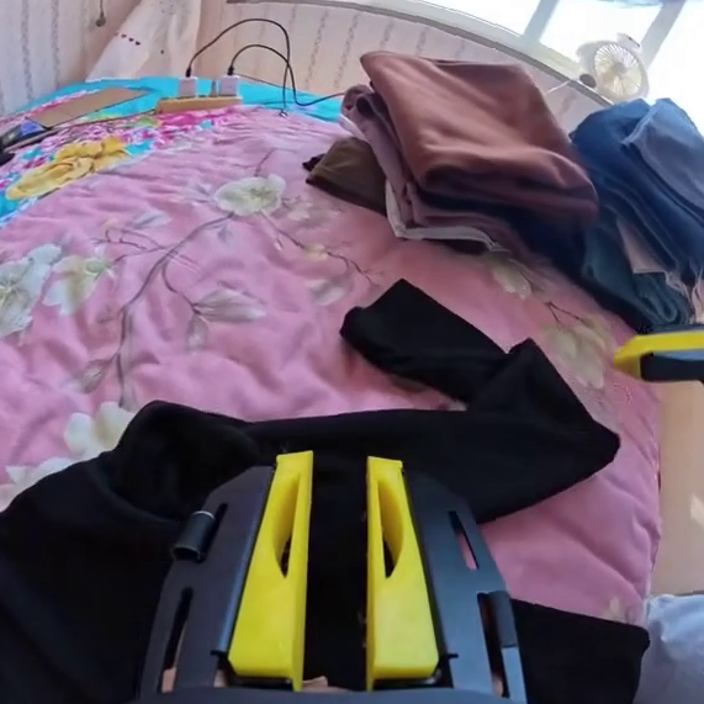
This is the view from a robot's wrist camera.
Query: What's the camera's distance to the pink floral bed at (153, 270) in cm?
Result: 34.7
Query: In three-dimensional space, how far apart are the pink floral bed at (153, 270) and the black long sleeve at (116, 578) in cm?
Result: 30.7
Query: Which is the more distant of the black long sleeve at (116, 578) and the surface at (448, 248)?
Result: surface at (448, 248)
